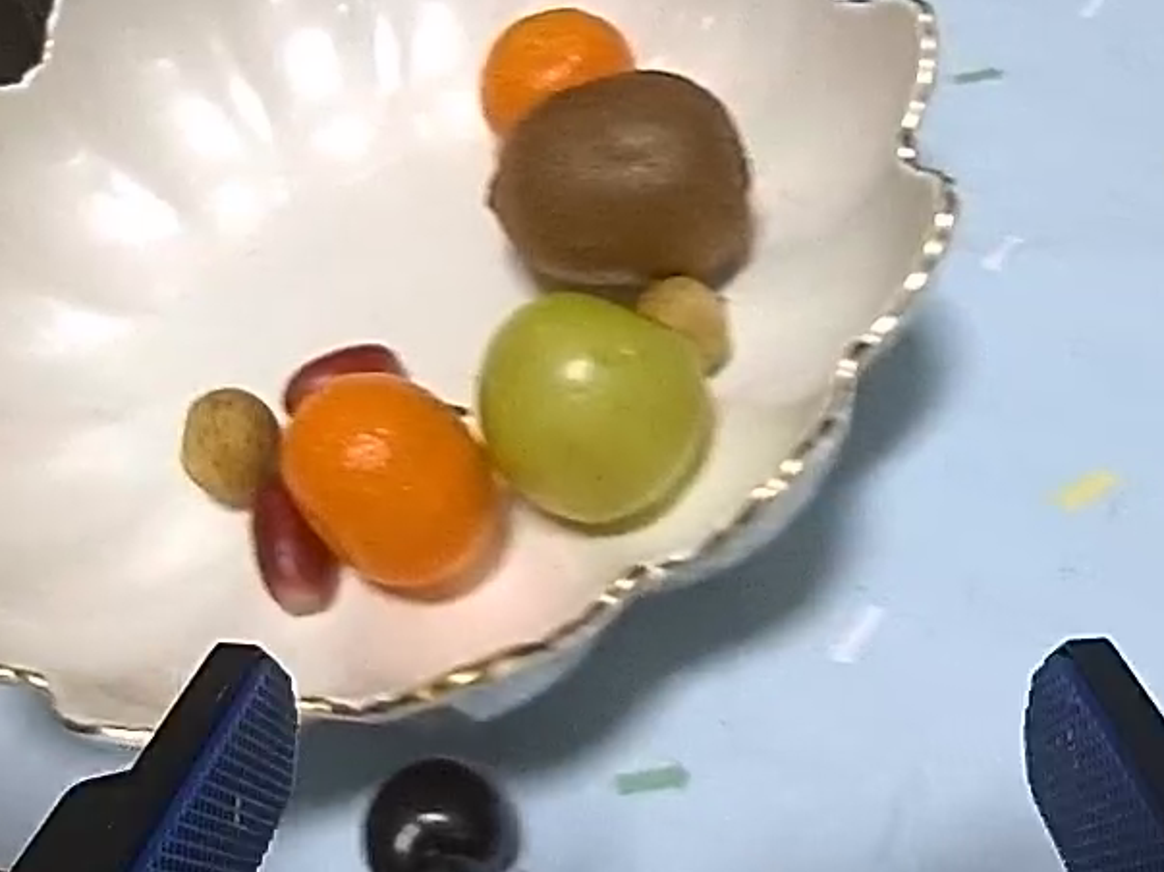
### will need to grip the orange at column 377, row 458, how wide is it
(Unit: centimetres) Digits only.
3.8

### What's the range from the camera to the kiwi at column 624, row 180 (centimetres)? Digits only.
26.6

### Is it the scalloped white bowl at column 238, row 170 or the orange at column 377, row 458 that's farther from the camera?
scalloped white bowl

